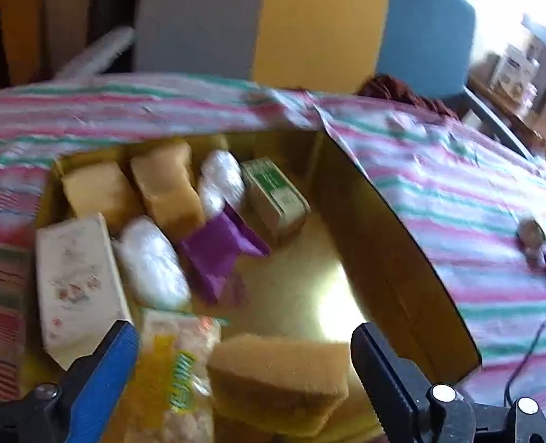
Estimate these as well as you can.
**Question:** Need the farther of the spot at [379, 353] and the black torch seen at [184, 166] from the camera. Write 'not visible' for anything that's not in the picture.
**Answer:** not visible

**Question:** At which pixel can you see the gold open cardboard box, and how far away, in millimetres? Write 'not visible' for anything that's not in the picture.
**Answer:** [400, 246], 257 mm

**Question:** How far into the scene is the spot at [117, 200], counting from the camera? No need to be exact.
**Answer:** 242 mm

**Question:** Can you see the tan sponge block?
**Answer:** Yep

